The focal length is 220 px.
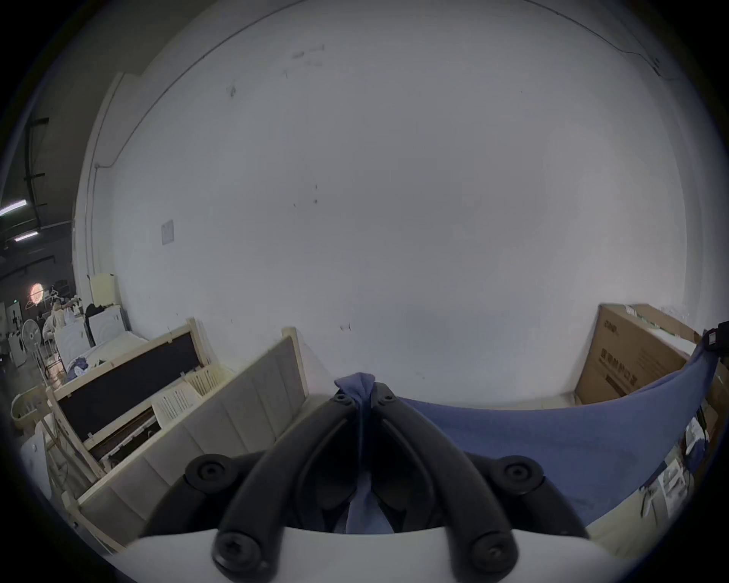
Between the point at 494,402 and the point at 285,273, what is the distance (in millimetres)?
1175

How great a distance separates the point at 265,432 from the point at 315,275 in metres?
0.687

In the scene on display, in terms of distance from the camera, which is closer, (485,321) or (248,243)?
(485,321)

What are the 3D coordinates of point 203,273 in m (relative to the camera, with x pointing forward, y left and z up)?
(1.064, 0.975, 0.115)

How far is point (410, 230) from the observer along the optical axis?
0.778 meters

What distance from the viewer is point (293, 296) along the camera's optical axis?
3.123ft

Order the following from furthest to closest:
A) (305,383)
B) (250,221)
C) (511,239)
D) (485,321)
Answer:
1. (305,383)
2. (250,221)
3. (485,321)
4. (511,239)

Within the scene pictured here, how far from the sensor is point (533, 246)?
2.206ft

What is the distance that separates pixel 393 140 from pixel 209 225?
1.051 m

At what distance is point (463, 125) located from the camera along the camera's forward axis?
0.620 metres

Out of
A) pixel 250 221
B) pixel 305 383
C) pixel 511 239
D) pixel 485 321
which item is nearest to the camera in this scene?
pixel 511 239

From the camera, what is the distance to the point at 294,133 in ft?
2.512

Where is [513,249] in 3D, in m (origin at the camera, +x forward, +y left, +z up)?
(0.697, -0.576, 0.168)

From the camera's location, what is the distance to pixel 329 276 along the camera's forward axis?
891 mm

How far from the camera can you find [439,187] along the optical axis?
712 mm

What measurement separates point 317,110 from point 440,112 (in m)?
0.524

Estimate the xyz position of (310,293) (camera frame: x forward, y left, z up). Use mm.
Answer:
(931, 242, -5)

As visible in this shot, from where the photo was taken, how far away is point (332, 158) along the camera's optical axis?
76.6 cm

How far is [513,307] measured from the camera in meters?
0.745

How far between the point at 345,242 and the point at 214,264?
0.796 meters

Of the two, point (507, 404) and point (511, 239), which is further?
point (507, 404)

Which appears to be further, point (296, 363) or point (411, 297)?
point (296, 363)

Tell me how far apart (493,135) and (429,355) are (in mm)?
959
